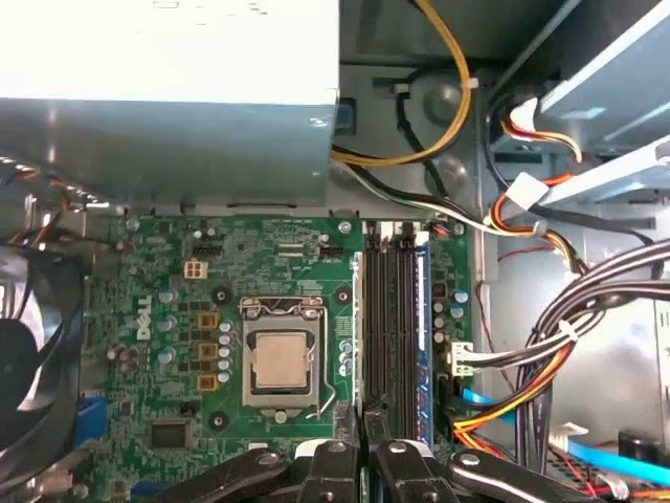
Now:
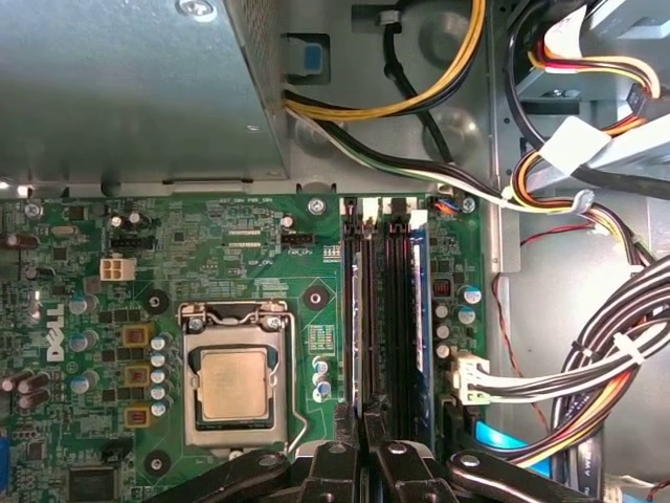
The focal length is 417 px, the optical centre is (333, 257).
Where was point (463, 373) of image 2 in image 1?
[454, 353]
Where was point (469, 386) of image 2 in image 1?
[458, 362]
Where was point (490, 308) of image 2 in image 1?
[474, 306]
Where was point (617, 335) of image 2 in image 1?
[560, 321]
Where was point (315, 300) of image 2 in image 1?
[343, 297]
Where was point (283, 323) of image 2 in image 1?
[318, 314]
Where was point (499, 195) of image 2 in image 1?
[481, 222]
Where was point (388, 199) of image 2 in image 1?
[400, 223]
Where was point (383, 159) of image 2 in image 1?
[396, 193]
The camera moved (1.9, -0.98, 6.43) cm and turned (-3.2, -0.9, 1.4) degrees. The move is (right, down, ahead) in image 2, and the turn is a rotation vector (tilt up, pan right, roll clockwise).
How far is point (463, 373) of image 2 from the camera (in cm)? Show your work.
In image 1: (454, 353)
Lens distortion: small
Corrected for the turn = (454, 353) rotated by (3.2, 0.9, -1.4) degrees = (462, 326)
Parallax in y = 326 − 373 = -47 px
Pixels from centre = 326 − 257 = 69 px
Depth = (focal length × move down − pixels from centre × move ahead) / parallax = (417 × (-0.98) − 69 × 6.43) / (-47) = (-408.66 − 443.67) / (-47) = -852.33 / (-47) = 18.1 cm
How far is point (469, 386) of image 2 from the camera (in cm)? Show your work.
In image 1: (458, 362)
Lens distortion: small
Corrected for the turn = (458, 362) rotated by (3.2, 0.9, -1.4) degrees = (466, 335)
Parallax in y = 335 − 386 = -51 px
Pixels from centre = 335 − 257 = 78 px
Depth = (focal length × move down − pixels from centre × move ahead) / parallax = (417 × (-0.98) − 78 × 6.43) / (-51) = (-408.66 − 501.54) / (-51) = -910.2 / (-51) = 17.8 cm
